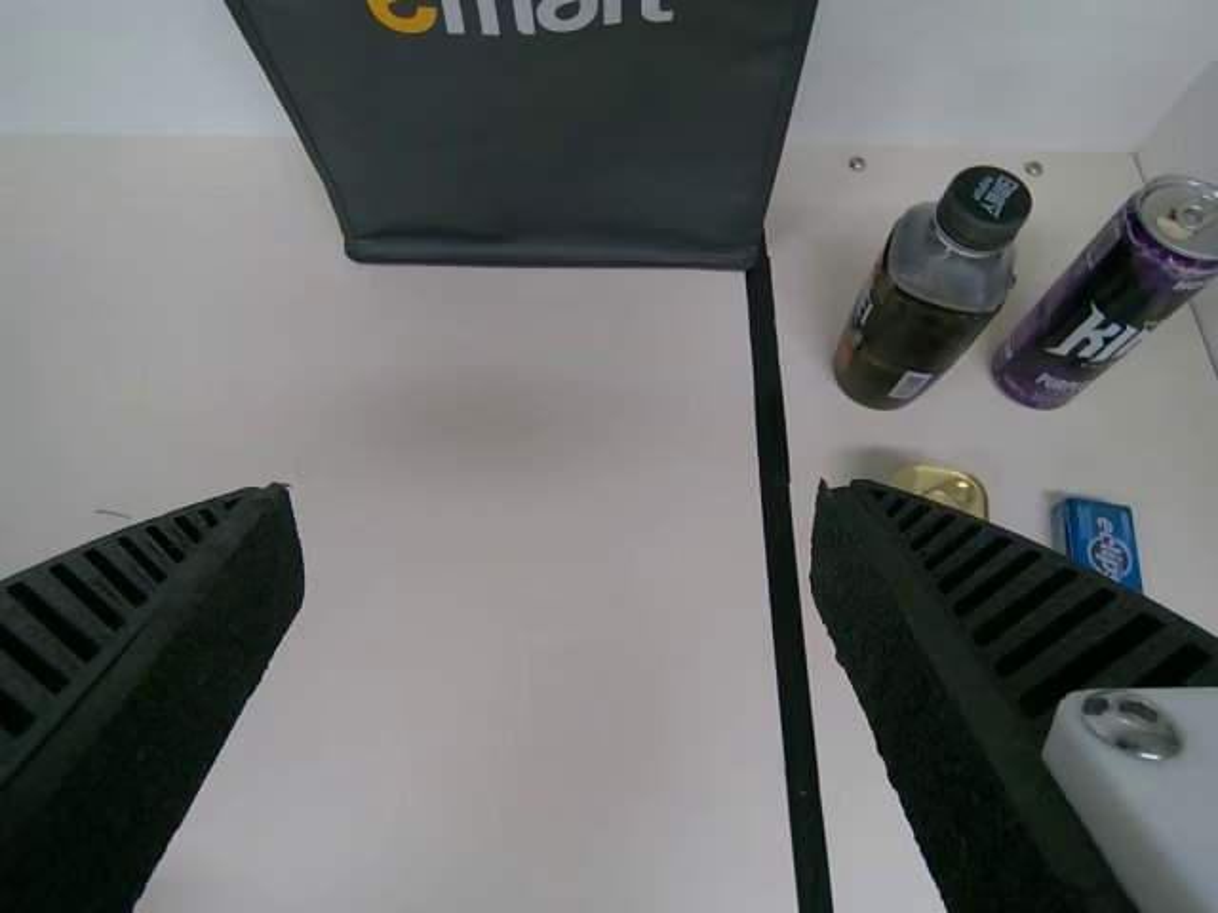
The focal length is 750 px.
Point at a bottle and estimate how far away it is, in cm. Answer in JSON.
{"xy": [927, 290], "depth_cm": 39.0}
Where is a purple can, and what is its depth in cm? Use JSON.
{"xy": [1108, 303], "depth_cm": 39.9}
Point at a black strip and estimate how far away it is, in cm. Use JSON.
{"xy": [785, 573], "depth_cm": 45.1}
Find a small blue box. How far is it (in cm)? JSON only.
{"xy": [1099, 543], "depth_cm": 43.0}
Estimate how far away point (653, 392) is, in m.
0.502
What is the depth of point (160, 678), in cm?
7.6
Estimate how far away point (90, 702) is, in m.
0.069
